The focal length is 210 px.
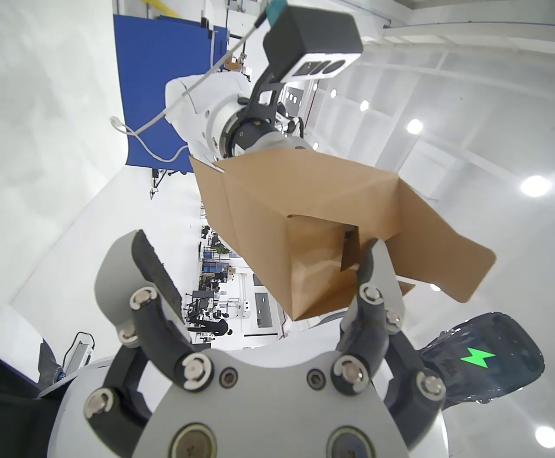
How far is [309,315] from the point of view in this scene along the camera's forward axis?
0.142m

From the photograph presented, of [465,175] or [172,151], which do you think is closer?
[172,151]

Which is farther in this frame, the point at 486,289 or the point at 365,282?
the point at 486,289

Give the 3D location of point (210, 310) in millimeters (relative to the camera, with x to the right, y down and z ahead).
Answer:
(-1847, 2361, 6365)

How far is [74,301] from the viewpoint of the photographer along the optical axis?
1287mm

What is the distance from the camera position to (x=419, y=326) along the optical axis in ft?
13.337

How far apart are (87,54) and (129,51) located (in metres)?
0.719

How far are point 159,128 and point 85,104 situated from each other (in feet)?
2.475

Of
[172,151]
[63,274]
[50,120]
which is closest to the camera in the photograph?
[50,120]

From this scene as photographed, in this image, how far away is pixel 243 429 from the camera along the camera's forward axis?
4.7cm

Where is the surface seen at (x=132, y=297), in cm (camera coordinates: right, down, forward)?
(-5.4, 2.5, 8.0)

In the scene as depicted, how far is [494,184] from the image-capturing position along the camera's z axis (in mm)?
3374

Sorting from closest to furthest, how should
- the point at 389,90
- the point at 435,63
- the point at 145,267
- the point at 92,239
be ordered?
the point at 145,267
the point at 92,239
the point at 435,63
the point at 389,90

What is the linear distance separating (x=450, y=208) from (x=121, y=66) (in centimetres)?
537.9

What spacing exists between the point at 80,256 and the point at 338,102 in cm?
806.6

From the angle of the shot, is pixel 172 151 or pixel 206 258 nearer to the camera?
pixel 172 151

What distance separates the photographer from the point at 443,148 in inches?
163.22

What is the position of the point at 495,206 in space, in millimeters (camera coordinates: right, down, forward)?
(3966, -489, 3364)

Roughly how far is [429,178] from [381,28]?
159.48 inches

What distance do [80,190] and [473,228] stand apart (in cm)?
530.8

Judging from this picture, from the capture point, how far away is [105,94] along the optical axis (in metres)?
0.340

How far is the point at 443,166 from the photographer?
415.6 cm

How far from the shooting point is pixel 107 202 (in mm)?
1712
